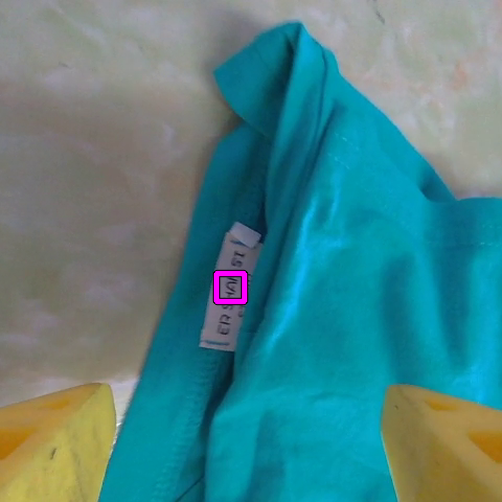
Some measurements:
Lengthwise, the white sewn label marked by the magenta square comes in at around 0.042 m.
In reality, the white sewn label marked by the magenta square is 0.013 m wide.
